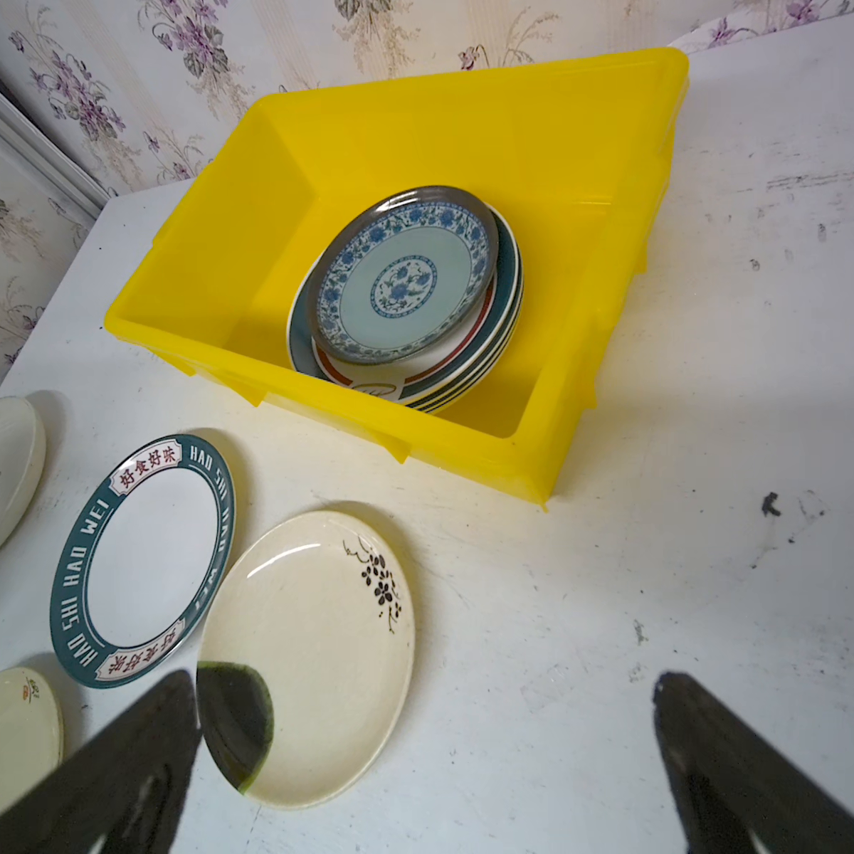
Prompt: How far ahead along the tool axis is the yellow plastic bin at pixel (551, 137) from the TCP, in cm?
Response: 31.0 cm

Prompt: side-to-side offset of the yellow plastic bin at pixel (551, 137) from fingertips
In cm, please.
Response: 9.3 cm right

